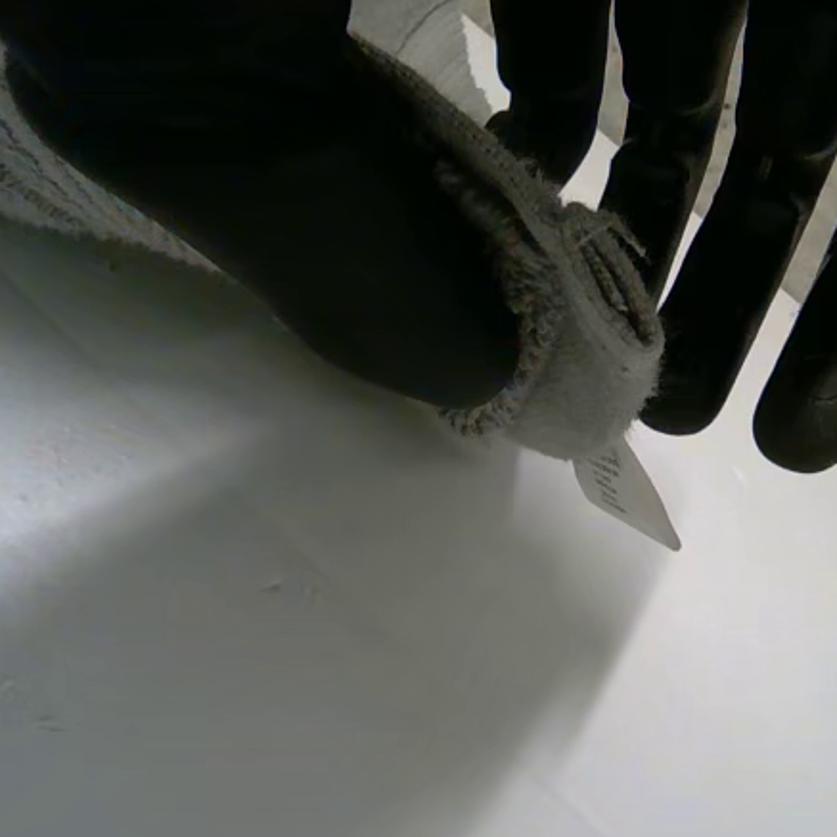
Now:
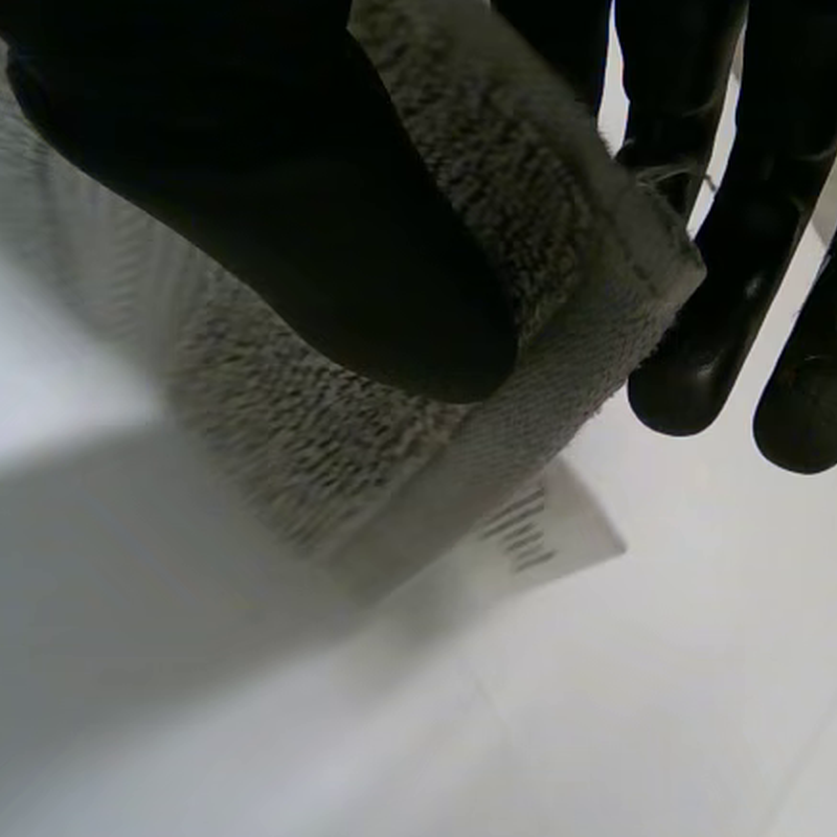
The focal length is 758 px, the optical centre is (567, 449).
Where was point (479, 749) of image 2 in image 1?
out of view
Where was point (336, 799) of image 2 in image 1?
out of view
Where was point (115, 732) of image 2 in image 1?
out of view
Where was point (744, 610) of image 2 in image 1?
out of view
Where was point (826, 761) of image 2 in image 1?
out of view
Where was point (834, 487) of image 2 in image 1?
out of view
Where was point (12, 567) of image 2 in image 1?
out of view
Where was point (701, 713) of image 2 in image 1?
out of view
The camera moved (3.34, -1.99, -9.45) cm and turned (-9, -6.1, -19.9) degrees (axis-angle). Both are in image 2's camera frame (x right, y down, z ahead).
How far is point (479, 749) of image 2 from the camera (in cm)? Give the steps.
In image 1: out of view, so can't triangulate
Estimated depth ≈ 24.9 cm
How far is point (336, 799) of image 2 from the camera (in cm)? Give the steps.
In image 1: out of view, so can't triangulate
Estimated depth ≈ 21.2 cm
